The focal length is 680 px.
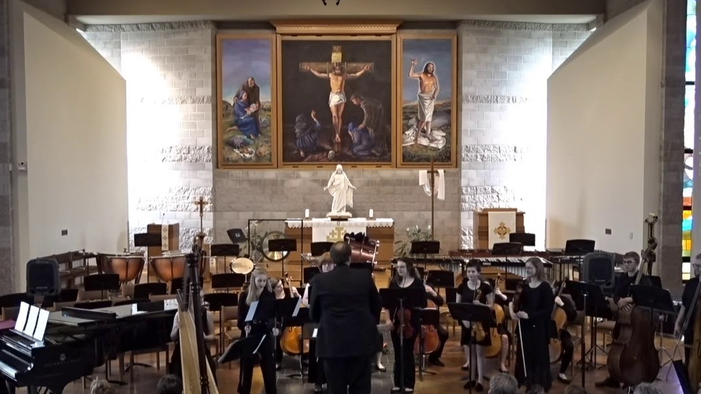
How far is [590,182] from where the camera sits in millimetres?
16619

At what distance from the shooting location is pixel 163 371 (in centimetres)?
983

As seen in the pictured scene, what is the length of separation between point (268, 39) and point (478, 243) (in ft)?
27.3

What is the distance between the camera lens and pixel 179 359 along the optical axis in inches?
306

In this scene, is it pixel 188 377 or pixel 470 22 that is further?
pixel 470 22

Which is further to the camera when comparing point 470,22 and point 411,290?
point 470,22

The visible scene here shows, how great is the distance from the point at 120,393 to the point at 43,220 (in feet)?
22.9

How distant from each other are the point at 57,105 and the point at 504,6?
1165cm

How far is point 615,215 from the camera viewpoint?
599 inches

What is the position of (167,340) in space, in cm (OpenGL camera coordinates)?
(-230, -180, -842)

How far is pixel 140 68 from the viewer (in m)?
19.7

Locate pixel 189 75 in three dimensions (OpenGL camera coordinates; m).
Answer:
(-4.64, 3.51, -19.40)

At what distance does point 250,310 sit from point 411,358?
231 cm

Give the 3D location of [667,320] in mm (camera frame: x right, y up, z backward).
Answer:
(5304, -2059, -11351)

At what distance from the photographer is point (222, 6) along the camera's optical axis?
18334 mm

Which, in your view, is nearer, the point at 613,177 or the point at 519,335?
the point at 519,335

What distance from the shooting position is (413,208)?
1979cm

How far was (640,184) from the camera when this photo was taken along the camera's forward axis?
14.0 m

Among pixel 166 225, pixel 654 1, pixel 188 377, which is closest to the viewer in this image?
pixel 188 377

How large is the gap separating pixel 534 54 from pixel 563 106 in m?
2.48

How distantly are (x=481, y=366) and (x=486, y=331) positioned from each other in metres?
0.45

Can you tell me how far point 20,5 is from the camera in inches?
546

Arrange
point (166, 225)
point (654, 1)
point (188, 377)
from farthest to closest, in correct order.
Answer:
1. point (166, 225)
2. point (654, 1)
3. point (188, 377)
